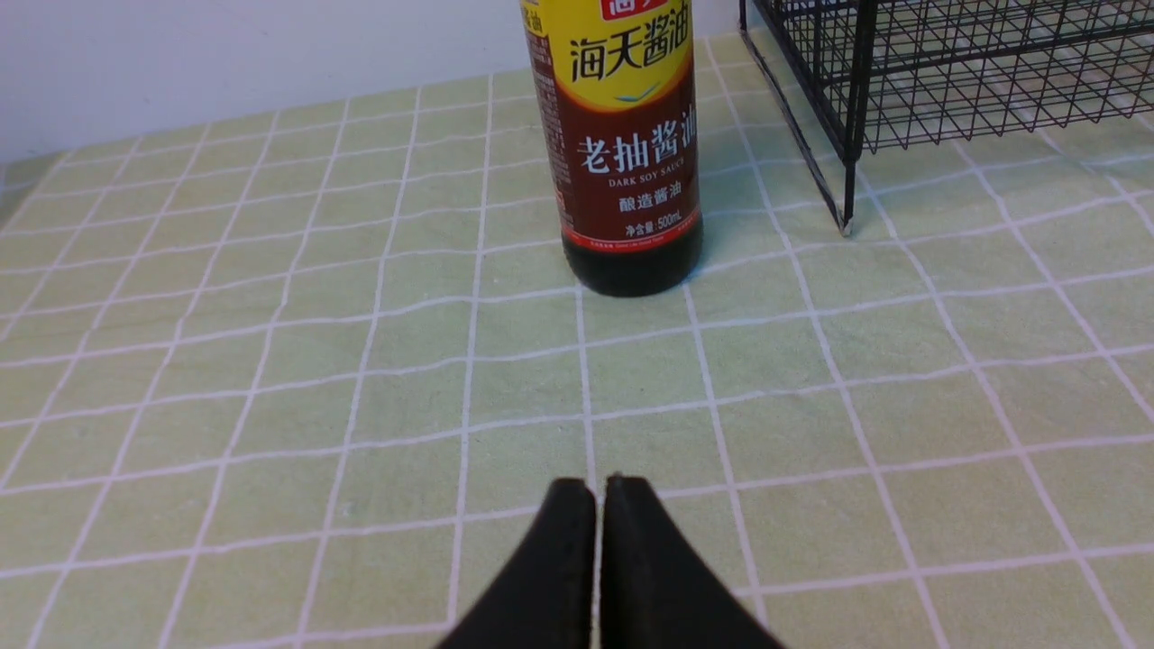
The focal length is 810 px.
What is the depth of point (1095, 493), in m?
0.259
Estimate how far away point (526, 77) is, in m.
0.537
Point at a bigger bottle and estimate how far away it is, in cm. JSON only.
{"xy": [610, 46], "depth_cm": 27.8}
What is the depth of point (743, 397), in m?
0.308
